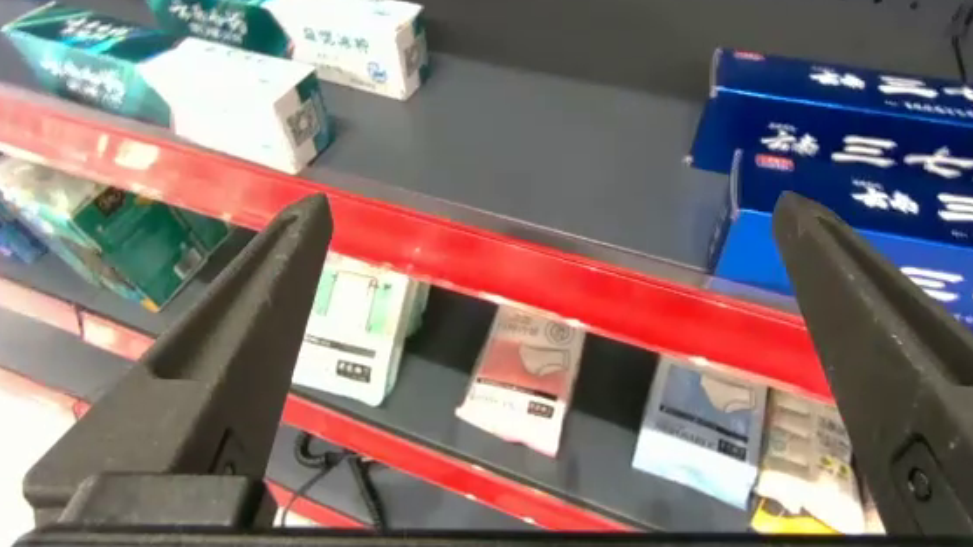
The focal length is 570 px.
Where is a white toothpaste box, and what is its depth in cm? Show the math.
Position in the image: (706, 408)
Endpoints: (645, 414), (758, 449)
Size in pixels = sqrt((758 - 645)**2 + (449 - 414)**2) = 118 px
True size ~ 11.4 cm
Depth = focal length * true size / size in pixels = 570 * 11.4 / 118 = 55.1 cm
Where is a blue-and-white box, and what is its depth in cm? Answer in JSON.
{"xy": [799, 110], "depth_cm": 26.4}
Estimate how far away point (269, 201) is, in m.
0.325
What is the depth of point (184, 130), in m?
0.327
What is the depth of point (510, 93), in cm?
36.1
